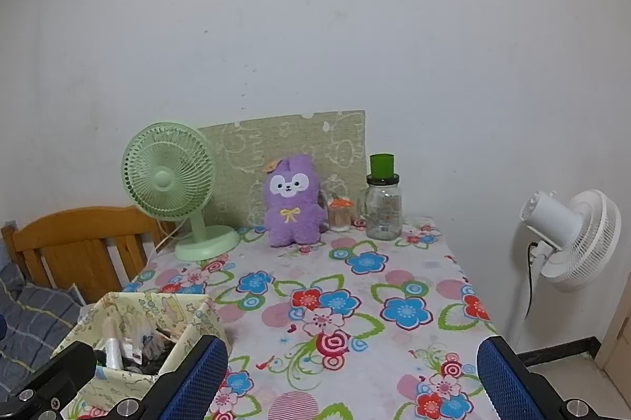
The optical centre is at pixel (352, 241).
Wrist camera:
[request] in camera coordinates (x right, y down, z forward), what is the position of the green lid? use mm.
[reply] (63, -180, 660)
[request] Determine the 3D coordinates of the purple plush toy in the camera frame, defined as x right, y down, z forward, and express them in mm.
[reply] (-126, -69, 706)
